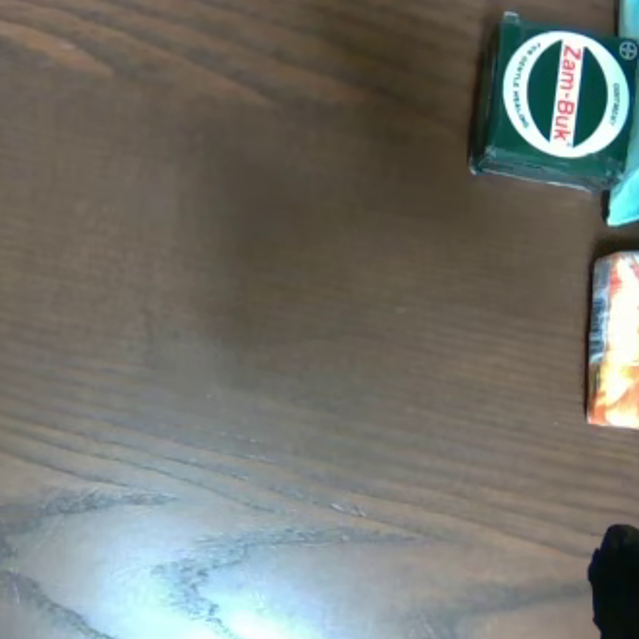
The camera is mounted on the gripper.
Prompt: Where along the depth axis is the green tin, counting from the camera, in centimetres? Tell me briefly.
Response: Looks like 26.4 centimeters.

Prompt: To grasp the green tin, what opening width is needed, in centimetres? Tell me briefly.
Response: 6.4 centimeters wide.

